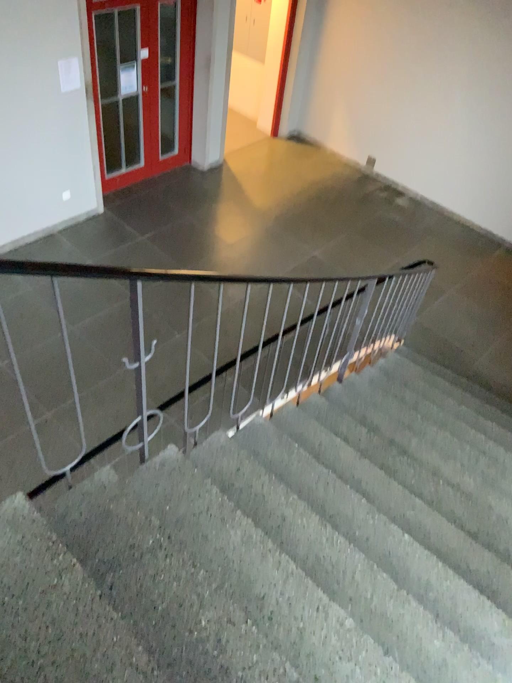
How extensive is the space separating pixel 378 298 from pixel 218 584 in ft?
7.95

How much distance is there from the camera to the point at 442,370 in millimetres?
4922

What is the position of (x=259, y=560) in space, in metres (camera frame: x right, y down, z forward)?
(0.01, 0.79, 1.99)

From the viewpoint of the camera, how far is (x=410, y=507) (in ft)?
9.00

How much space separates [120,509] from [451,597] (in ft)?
4.44

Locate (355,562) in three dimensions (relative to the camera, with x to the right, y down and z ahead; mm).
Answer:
(387, 887, 2197)

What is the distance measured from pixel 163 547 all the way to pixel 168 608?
0.21 m

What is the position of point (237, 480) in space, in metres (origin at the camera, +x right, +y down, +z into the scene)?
(-0.07, 0.61, 2.35)

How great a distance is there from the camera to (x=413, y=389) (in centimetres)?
420

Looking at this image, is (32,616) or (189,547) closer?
(32,616)

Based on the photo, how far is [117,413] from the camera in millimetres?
4492

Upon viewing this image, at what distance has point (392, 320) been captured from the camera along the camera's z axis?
417cm

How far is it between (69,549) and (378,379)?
2.82 m

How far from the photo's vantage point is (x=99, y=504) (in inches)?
74.0

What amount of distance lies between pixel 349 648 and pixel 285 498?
0.68 m

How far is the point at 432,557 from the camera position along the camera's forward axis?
244cm

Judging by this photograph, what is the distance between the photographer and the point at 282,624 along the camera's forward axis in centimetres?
181

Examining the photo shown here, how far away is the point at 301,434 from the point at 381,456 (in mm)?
500

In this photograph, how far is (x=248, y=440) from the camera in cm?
268
